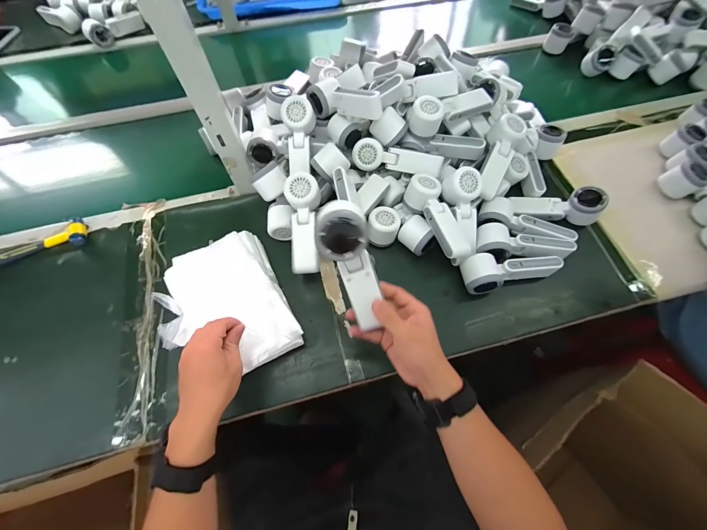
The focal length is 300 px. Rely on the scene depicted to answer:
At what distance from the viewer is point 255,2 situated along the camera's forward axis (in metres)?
0.950

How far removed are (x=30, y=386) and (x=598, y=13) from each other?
1.459 metres

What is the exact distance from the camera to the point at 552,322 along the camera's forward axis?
505mm

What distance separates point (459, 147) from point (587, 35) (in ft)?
2.087

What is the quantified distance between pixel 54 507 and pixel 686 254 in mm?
1454

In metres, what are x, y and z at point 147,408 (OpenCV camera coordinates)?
(-0.306, 0.212, 0.447)

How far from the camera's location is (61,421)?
453 mm

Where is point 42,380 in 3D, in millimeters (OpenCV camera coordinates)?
(-490, 181, 474)

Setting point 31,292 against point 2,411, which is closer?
point 2,411

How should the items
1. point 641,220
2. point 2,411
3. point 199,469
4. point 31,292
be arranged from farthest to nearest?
point 641,220 > point 31,292 > point 2,411 > point 199,469

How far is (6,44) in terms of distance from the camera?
92.7 centimetres

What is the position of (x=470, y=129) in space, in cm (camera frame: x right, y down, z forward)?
(23.6, -27.2, 60.7)

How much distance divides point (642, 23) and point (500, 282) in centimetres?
79.6

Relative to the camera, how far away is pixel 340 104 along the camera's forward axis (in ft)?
1.769

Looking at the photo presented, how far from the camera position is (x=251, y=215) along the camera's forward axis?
0.601 metres

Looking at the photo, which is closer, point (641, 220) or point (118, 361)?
point (118, 361)

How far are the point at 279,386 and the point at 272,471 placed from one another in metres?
0.310

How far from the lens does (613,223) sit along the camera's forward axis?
24.51 inches

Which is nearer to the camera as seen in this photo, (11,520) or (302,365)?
(302,365)

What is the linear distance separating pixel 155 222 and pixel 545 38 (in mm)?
1099

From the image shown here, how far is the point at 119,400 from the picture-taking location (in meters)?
0.458

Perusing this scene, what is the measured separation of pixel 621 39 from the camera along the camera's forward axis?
73.5cm

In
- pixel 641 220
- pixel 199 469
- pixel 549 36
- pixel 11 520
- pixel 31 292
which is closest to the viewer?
pixel 199 469
